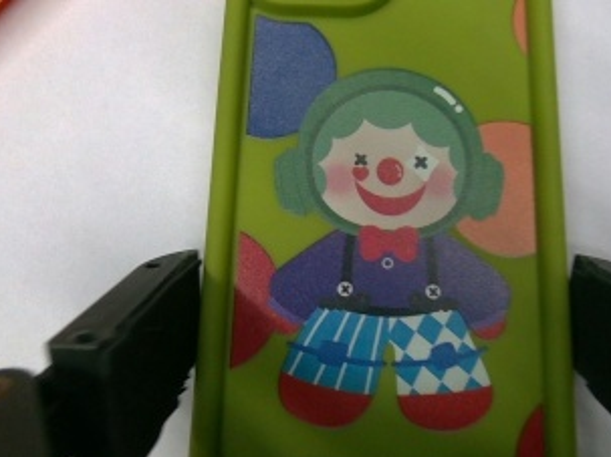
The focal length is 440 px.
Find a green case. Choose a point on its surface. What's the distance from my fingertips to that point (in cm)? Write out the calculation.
Where the fingertips would meet: pixel (373, 275), depth ~ 11.2 cm
Green case: pixel (386, 250), depth ~ 7.3 cm
Ahead = object depth - fingertip depth = 7.3 - 11.2 = -3.9 cm
Right of the fingertips ~ -0.1 cm
Down from the fingertips ~ -0.7 cm
Straight-line distance = sqrt(ahead**2 + right**2 + down**2) = sqrt((-3.9)**2 + (-0.1)**2 + (-0.7)**2) = 4.0 cm
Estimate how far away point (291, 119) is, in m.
0.079
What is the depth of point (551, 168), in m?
0.078
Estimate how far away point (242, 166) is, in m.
0.079
